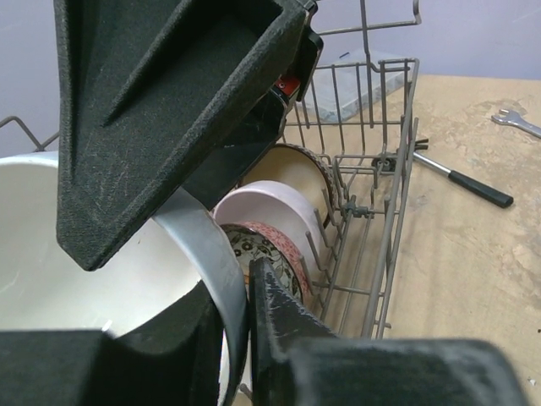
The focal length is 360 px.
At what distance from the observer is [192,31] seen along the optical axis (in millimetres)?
88

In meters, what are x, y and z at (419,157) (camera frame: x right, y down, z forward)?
(0.212, -0.064, 0.519)

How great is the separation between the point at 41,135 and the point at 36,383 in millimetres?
588

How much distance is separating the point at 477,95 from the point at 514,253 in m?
0.344

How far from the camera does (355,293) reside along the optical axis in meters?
0.391

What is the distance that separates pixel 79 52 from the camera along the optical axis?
9.0 centimetres

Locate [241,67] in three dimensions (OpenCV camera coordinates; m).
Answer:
(-0.007, -0.030, 0.081)

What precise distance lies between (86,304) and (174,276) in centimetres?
4.1

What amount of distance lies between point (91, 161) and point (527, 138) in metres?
0.594

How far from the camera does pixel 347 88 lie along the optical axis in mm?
667

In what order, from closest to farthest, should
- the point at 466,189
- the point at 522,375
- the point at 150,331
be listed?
the point at 150,331 < the point at 522,375 < the point at 466,189

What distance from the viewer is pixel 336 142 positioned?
60.3cm

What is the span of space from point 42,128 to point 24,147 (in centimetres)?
3.8

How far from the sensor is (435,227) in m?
0.435

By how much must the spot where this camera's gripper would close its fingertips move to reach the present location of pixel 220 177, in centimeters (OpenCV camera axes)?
(-1.3, -3.8, 2.2)

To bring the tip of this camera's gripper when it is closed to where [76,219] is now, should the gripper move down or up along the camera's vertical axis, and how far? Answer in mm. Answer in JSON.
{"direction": "up", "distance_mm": 22}

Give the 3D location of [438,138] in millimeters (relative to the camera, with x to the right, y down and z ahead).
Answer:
(256, -99, 558)

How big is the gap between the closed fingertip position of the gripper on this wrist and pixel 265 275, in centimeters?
2.8

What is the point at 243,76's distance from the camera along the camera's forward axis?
0.266ft

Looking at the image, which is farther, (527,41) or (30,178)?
(527,41)

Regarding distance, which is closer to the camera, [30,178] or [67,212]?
[67,212]

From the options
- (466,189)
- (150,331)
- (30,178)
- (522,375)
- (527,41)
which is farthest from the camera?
(527,41)

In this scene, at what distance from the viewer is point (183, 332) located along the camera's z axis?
3.01 inches

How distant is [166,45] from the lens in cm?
8.7

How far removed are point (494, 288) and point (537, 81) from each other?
0.439m

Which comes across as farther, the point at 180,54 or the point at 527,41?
the point at 527,41

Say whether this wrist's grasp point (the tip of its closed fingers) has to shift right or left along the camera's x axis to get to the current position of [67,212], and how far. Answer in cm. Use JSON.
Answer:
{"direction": "left", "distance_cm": 3.9}
